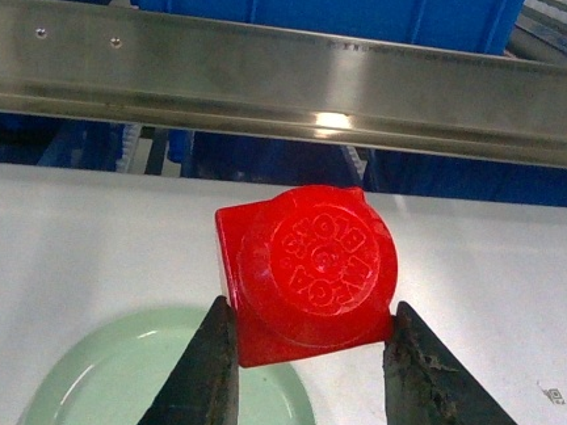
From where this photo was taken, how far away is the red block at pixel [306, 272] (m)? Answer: Approx. 0.094 metres.
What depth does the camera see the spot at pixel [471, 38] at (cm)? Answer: Approx. 45.1 centimetres.
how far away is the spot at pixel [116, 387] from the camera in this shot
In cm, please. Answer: Approx. 35.8 centimetres.
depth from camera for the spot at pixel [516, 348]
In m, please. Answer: Approx. 0.461 metres.
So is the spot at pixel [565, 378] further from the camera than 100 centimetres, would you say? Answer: Nope.
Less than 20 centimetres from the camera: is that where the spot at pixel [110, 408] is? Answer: Nope.
